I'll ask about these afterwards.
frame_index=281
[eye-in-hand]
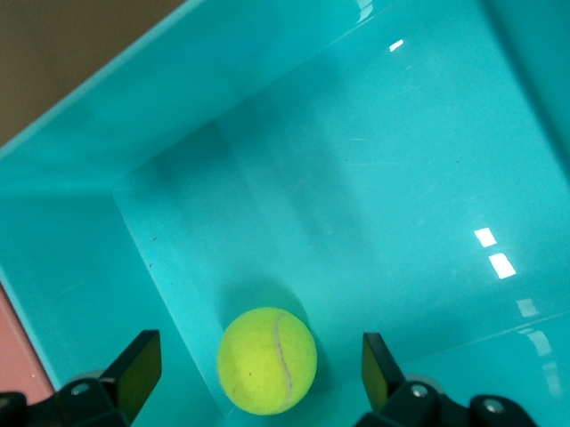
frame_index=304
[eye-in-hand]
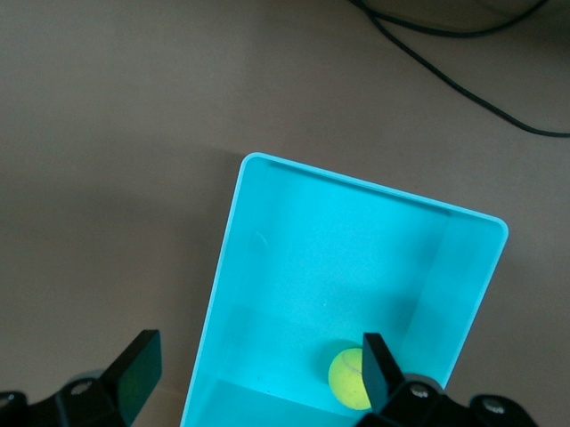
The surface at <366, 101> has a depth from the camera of 37.3 centimetres.
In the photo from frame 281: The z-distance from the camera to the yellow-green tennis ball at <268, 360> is 20.4 centimetres.
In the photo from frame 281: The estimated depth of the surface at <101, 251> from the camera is 25.0 centimetres.
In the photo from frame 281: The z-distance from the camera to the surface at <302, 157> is 23.4 centimetres.
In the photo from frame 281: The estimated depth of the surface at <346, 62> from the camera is 21.7 centimetres.
